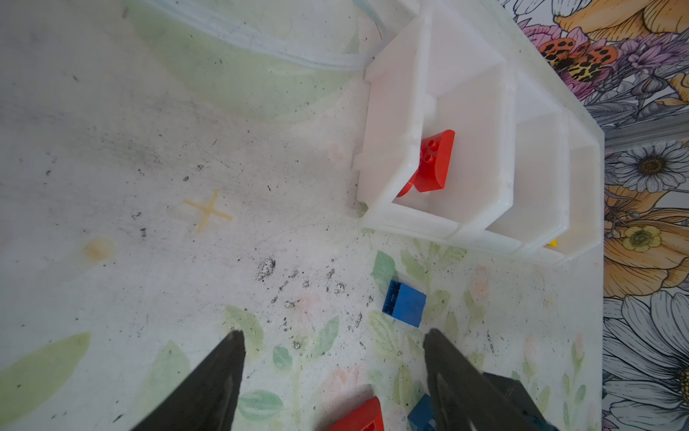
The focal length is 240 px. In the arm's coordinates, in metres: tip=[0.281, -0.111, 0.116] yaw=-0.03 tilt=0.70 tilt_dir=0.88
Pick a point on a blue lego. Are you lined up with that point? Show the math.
Blue lego: pixel (405, 301)
Spot straight below the gripper: (274, 287)
Error right in the picture ≈ 0.123 m
Error up in the picture ≈ -0.023 m
Picture right, in the arm's axes = (cos(yaw), sin(yaw)) = (cos(-0.03), sin(-0.03)) = (1.000, -0.030)
Picture up, in the arm's axes = (-sin(yaw), cos(yaw)) = (0.030, 1.000)
Move = error right × picture right + error up × picture up = 0.123 × (1.000, -0.030) + (-0.023) × (0.030, 1.000) = (0.122, -0.027) m
Target = tip + move = (0.281, -0.111) + (0.122, -0.027) = (0.403, -0.138) m
Distance to move = √(0.122² + (-0.027)²) = 0.125 m
Lined up (within 0.02 m)? 0.125 ≥ 0.02, so no
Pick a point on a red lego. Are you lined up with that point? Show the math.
Red lego: pixel (367, 415)
Spot straight below the gripper: (274, 287)
Error right in the picture ≈ 0.077 m
Error up in the picture ≈ -0.106 m
Picture right, in the arm's axes = (cos(yaw), sin(yaw)) = (cos(-0.03), sin(-0.03)) = (1.000, -0.030)
Picture up, in the arm's axes = (-sin(yaw), cos(yaw)) = (0.030, 1.000)
Move = error right × picture right + error up × picture up = 0.077 × (1.000, -0.030) + (-0.106) × (0.030, 1.000) = (0.074, -0.108) m
Target = tip + move = (0.281, -0.111) + (0.074, -0.108) = (0.355, -0.219) m
Distance to move = √(0.074² + (-0.108)²) = 0.131 m
Lined up (within 0.02 m)? 0.131 ≥ 0.02, so no
